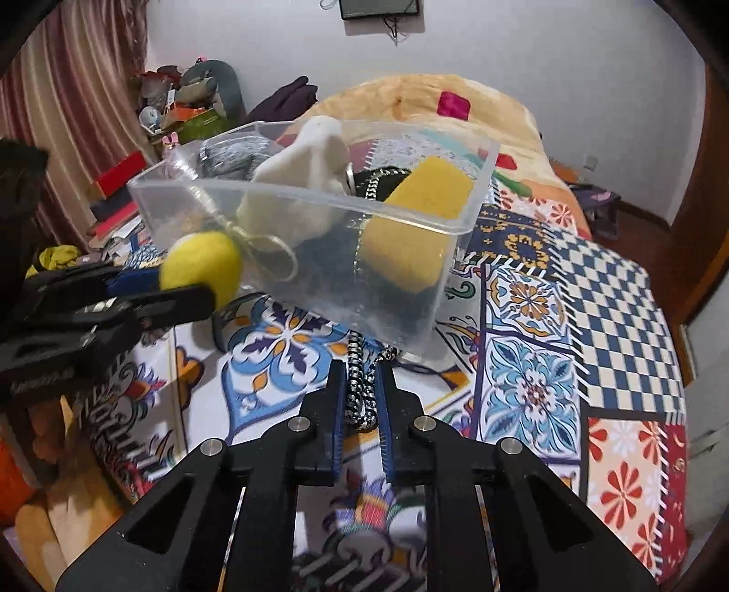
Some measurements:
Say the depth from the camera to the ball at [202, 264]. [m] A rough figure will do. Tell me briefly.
The camera is 0.12m from the ball at [202, 264].
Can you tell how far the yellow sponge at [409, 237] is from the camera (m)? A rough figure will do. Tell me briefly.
The depth is 0.10m.
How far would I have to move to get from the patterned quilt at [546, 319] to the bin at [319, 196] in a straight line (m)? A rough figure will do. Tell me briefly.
Looks like 0.16m.
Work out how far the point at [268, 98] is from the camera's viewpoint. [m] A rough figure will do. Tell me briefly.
Approximately 0.82m.
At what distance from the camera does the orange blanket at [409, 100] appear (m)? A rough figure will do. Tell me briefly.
The depth is 0.60m.
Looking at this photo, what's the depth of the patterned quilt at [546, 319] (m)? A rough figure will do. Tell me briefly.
Roughly 0.15m.
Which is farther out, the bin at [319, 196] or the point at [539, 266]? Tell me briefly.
The point at [539, 266] is deeper.
